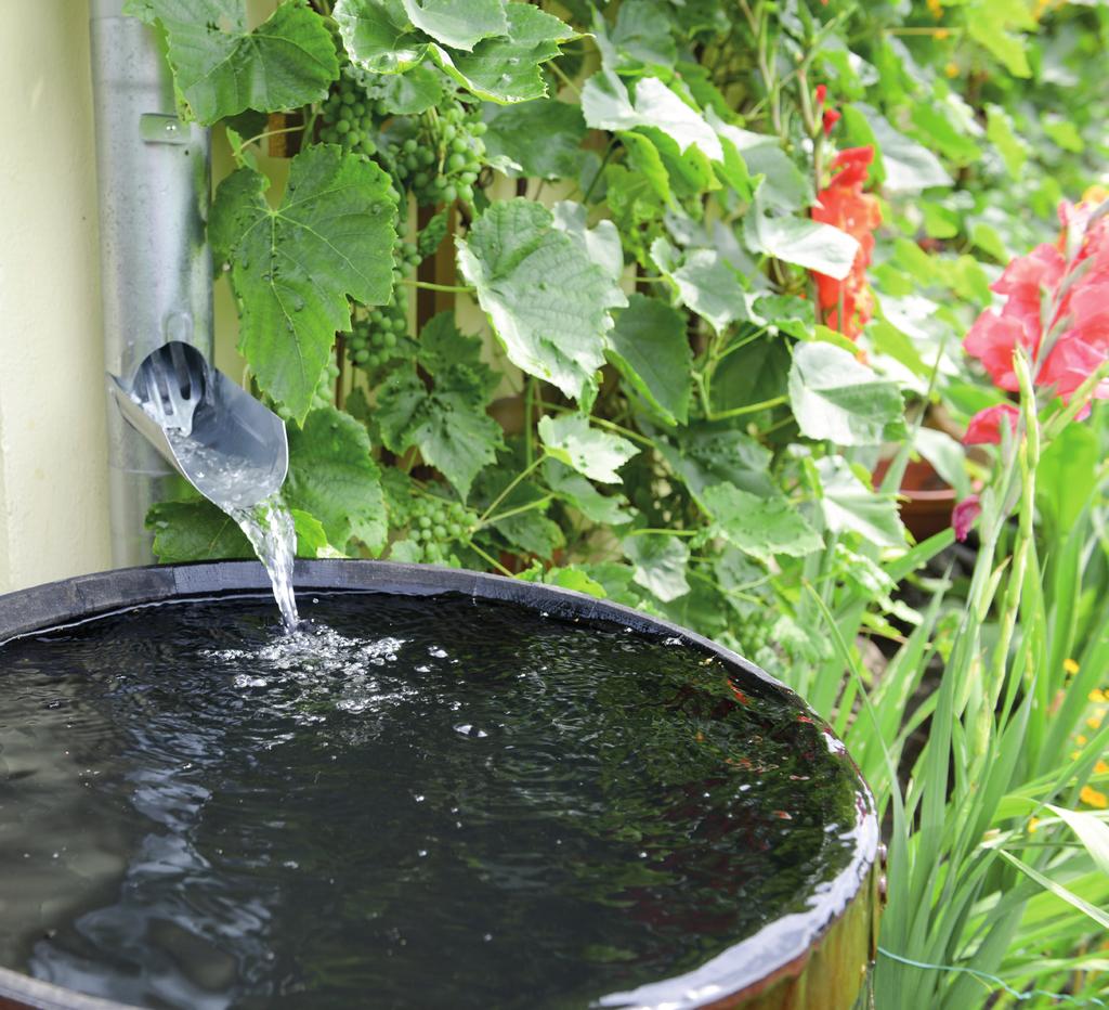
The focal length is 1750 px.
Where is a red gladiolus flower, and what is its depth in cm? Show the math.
Pixel: (857, 224)
Opposite edges: (845, 335), (851, 149)
Size in pixels = sqrt((851 - 845)**2 + (335 - 149)**2) = 186 px
Actual size ~ 18.1 cm
Depth = focal length * actual size / size in pixels = 1750 * 18.1 / 186 = 170.3 cm
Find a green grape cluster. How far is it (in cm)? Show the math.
Pixel: (383, 319)
Opposite edges: (364, 368), (413, 245)
Size in pixels = sqrt((413 - 364)**2 + (368 - 245)**2) = 132 px
Actual size ~ 10.4 cm
Depth = focal length * actual size / size in pixels = 1750 * 10.4 / 132 = 137.9 cm
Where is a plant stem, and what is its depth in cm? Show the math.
Pixel: (748, 409)
Opposite edges: (707, 418), (788, 399)
Size in pixels = sqrt((788 - 707)**2 + (418 - 399)**2) = 83 px
Actual size ~ 7.5 cm
Depth = focal length * actual size / size in pixels = 1750 * 7.5 / 83 = 158.1 cm
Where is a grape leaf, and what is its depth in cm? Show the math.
Pixel: (304, 262)
Opposite edges: (273, 396), (330, 146)
Size in pixels = sqrt((330 - 273)**2 + (396 - 146)**2) = 256 px
Actual size ~ 17.5 cm
Depth = focal length * actual size / size in pixels = 1750 * 17.5 / 256 = 119.6 cm
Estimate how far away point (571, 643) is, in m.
1.12
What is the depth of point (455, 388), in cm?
142.8
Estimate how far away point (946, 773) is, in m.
1.21
